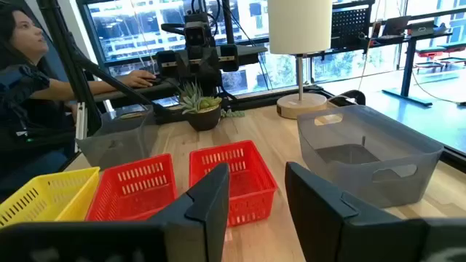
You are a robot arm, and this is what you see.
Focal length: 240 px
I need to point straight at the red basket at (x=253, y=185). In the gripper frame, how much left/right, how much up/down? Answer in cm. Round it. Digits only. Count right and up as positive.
(2, -17)
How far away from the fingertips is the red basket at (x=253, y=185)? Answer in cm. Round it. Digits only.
30
